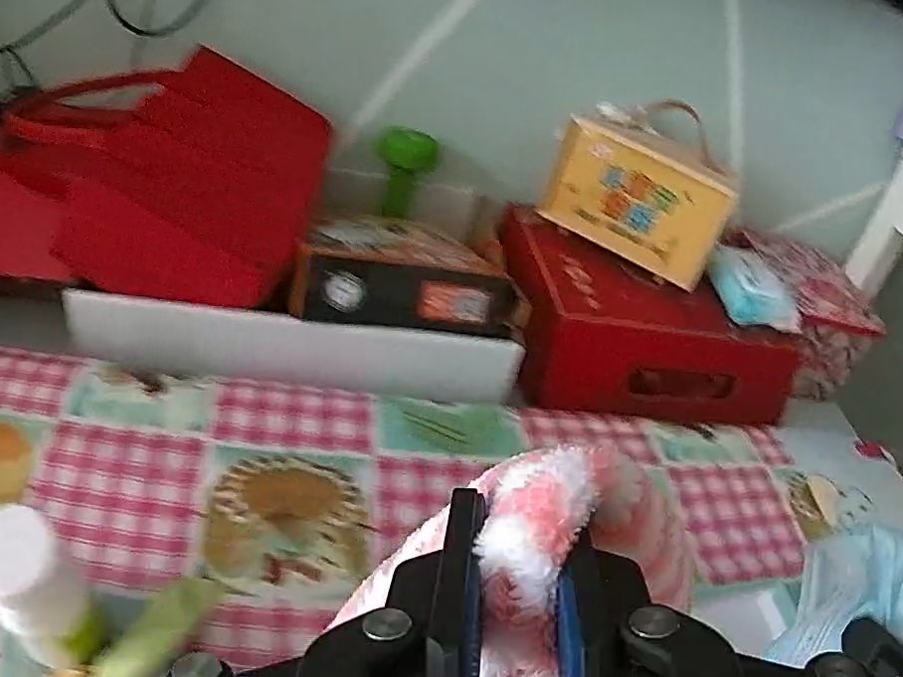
Question: How big is the yellow case @ (645, 190) along its longest side?
Answer: Approx. 204 mm.

Question: Who's closer to the camera, the yellow case @ (645, 190) or the black box @ (402, 279)?
Answer: The black box.

Question: What distance separates the pink-and-white fuzzy cloth @ (546, 513) from the camera?
Answer: Approx. 101 mm.

Question: Give the depth of the checked tablecloth @ (133, 493) relative to the camera.
Answer: Approx. 345 mm.

Question: Depth comparison between the white-capped bottle @ (29, 592) and the green packet @ (133, 662): which is farther?
Answer: The green packet.

Question: I need to know which is nearer the camera, the blue mask @ (859, 592) or the white board @ (292, 344).
Answer: The blue mask.

